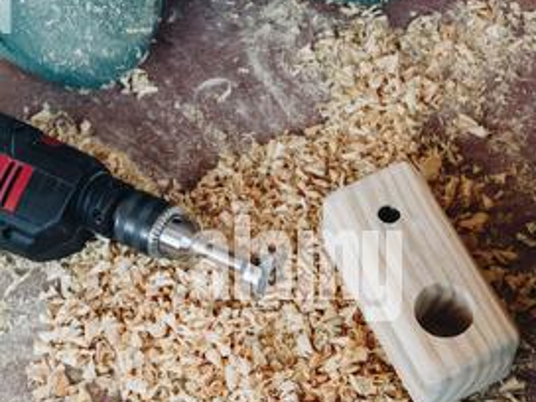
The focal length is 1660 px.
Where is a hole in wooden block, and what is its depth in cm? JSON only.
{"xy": [444, 310], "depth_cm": 115.2}
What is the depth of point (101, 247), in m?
1.25
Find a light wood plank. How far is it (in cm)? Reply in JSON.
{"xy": [418, 288], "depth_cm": 112.1}
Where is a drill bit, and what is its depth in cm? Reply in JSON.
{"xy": [198, 245], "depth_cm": 118.2}
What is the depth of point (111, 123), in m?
1.33
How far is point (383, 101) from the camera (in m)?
1.29
